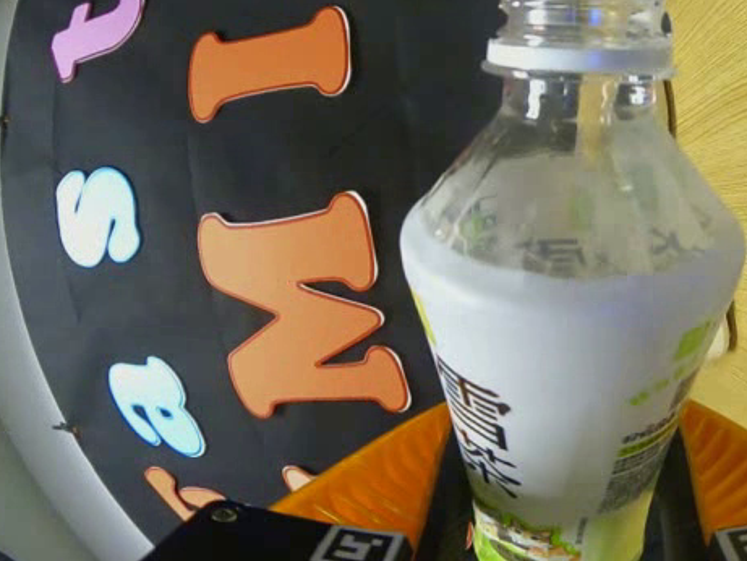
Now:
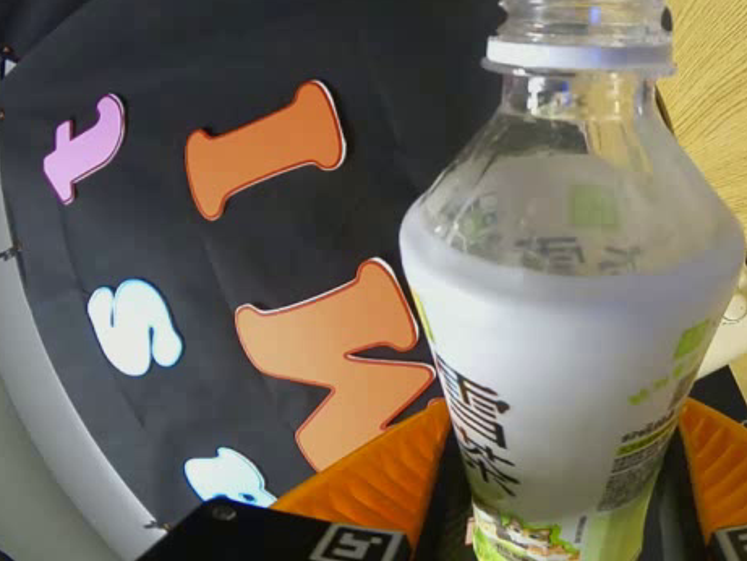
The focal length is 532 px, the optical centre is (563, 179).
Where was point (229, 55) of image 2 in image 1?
out of view
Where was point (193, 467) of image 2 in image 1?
[118, 372]
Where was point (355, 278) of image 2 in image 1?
[327, 207]
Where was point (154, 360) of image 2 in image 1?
[108, 254]
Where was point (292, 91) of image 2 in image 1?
[312, 13]
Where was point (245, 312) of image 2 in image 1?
[210, 220]
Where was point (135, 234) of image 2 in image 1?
[123, 123]
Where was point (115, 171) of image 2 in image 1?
[120, 58]
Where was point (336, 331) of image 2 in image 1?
[295, 257]
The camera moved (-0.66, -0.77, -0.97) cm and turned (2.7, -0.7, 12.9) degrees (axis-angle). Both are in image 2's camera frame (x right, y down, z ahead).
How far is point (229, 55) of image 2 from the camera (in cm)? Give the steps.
In image 1: out of view, so can't triangulate
Estimated depth ≈ 79.9 cm
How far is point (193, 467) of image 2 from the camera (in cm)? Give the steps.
In image 1: (118, 372)
Lens distortion: too large to triangulate
Estimated depth ≈ 65.7 cm
